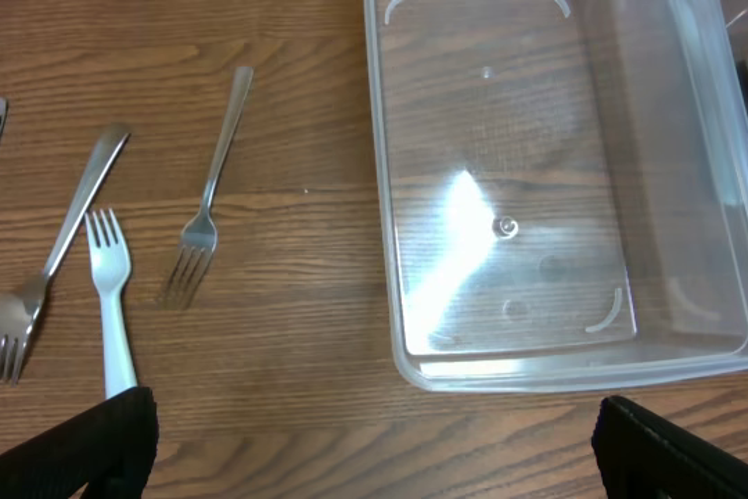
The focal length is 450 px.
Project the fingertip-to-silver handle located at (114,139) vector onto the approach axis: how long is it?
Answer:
Around 24.9 centimetres
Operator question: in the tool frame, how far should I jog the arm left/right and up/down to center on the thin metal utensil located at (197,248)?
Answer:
Left: 12.2 centimetres, then down: 6.0 centimetres
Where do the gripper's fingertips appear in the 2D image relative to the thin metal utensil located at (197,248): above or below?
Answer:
Below
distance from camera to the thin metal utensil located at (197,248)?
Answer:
Around 30.4 centimetres
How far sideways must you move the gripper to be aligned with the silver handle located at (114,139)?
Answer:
Left: 18.8 centimetres
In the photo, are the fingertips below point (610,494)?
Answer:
No
